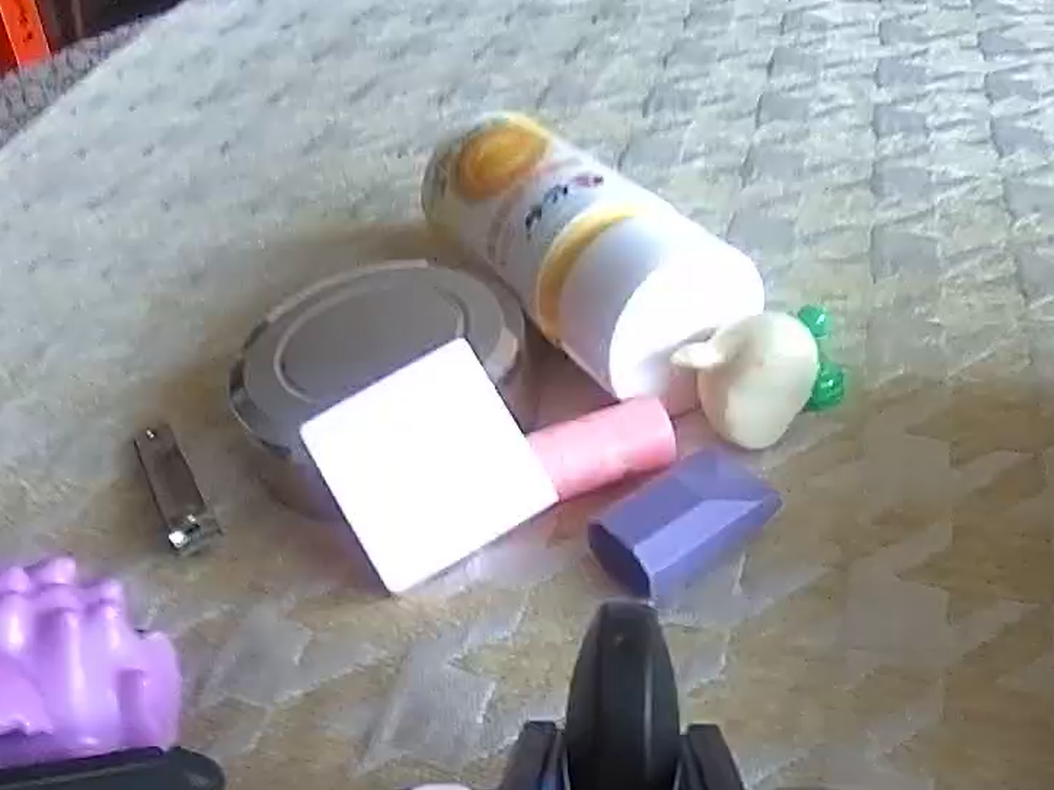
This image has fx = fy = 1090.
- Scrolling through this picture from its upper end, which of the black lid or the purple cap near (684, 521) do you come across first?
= the purple cap
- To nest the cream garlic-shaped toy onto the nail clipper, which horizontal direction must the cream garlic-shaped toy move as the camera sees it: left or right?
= left
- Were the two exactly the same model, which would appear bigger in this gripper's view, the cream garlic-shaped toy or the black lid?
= the black lid
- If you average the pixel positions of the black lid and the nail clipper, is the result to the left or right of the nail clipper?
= right
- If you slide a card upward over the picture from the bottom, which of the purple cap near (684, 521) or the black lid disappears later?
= the purple cap
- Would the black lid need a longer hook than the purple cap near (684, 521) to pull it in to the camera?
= no
